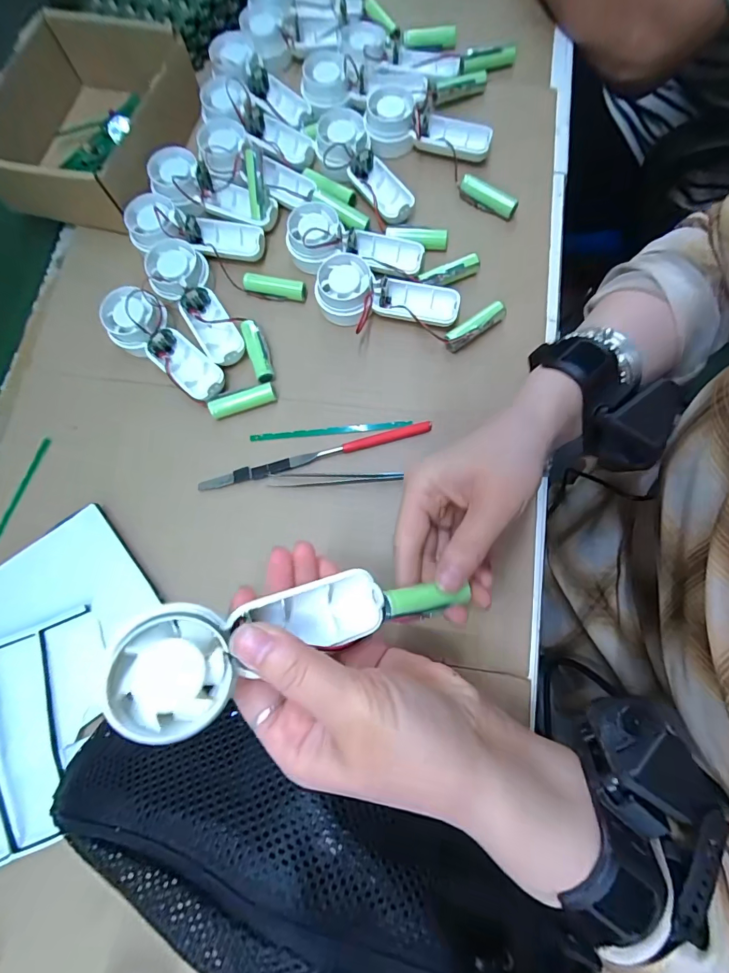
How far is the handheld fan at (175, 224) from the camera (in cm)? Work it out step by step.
Edges: (124, 221), (264, 232)
True size ≈ 11.6 cm
Size in pixels = √((264 - 124)² + (232 - 221)²) = 140 px
Focal length ≈ 410 px
Depth = focal length × true size / size in pixels = 410 × 11.6 / 140 = 34.0 cm
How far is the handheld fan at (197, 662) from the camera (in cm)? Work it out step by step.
Edges: (105, 720), (367, 571)
True size ≈ 12.4 cm
Size in pixels = √((367 - 105)² + (720 - 571)²) = 301 px
Depth = focal length × true size / size in pixels = 410 × 12.4 / 301 = 16.9 cm
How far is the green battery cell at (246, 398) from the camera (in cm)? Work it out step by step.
Edges: (209, 411), (275, 391)
True size ≈ 5.3 cm
Size in pixels = √((275 - 209)² + (411 - 391)²) = 69 px
Depth = focal length × true size / size in pixels = 410 × 5.3 / 69 = 31.5 cm
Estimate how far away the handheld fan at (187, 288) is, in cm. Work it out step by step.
Edges: (164, 241), (224, 368)
True size ≈ 11.0 cm
Size in pixels = √((224 - 164)² + (368 - 241)²) = 140 px
Depth = focal length × true size / size in pixels = 410 × 11.0 / 140 = 32.2 cm
